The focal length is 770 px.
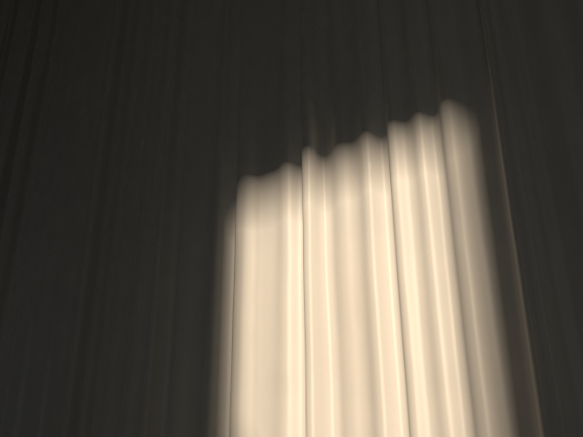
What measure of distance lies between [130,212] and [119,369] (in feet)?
4.46

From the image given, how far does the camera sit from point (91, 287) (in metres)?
6.21

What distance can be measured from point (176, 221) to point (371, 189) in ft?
5.84

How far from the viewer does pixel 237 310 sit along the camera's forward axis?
513 cm

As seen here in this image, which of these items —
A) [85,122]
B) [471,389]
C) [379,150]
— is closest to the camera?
[471,389]

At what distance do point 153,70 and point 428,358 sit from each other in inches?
158

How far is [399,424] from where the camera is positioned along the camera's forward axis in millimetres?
4220

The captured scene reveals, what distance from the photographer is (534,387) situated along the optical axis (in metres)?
3.76

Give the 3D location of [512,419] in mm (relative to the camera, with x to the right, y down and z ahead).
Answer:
(1140, 1031, 3845)

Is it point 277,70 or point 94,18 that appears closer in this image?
point 277,70

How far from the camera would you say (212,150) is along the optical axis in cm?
610

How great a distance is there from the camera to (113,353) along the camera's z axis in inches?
225

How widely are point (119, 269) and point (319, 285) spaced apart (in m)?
1.94

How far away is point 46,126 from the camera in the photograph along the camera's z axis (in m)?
7.68

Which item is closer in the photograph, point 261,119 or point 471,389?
point 471,389

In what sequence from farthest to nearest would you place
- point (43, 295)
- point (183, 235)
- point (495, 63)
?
point (43, 295) > point (183, 235) > point (495, 63)

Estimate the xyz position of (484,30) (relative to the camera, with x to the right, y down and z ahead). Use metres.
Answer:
(1.22, -1.18, 4.97)

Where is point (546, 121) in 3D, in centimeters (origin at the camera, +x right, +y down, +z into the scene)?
(149, -56, 452)

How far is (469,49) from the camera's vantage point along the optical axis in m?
5.09

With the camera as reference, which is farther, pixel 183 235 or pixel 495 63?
pixel 183 235

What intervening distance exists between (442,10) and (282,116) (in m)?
1.34

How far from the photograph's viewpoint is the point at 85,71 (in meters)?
7.68

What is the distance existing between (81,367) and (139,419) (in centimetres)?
83
